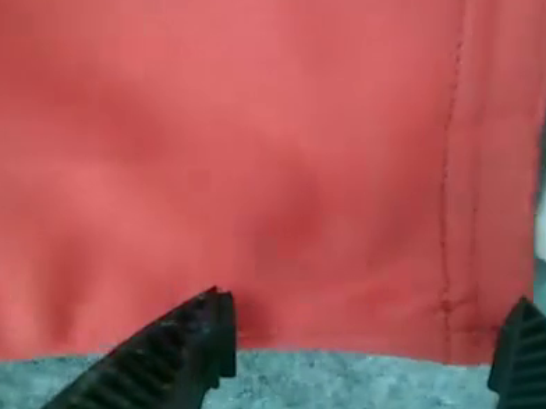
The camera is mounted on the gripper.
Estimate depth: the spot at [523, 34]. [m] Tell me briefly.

The depth of the spot at [523, 34] is 0.120 meters.

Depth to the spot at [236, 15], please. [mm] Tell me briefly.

Seen from the camera, the spot at [236, 15] lies at a depth of 123 millimeters.

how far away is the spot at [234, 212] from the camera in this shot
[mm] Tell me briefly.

The spot at [234, 212] lies at roughly 132 millimeters from the camera.

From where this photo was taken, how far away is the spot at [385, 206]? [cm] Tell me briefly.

The distance between the lens and the spot at [385, 206] is 13.0 centimeters.

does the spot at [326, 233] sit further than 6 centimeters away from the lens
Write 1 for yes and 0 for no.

1

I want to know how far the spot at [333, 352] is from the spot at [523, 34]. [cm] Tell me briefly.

A string stretched from the spot at [333, 352] to the spot at [523, 34] would measure 8.3 centimeters.

